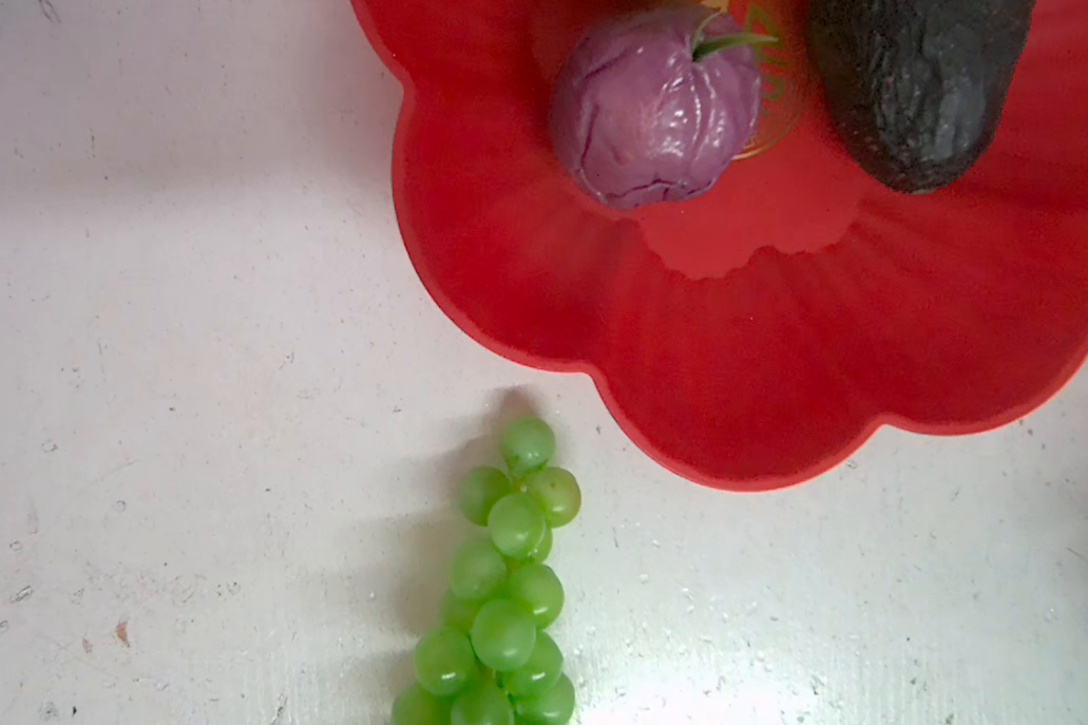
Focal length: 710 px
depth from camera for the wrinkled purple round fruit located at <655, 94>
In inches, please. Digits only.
7.5
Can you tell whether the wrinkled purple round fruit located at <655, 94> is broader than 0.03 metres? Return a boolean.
True
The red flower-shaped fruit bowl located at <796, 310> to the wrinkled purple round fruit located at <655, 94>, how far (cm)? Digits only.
9.3
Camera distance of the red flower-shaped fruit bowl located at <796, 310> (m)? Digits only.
0.238
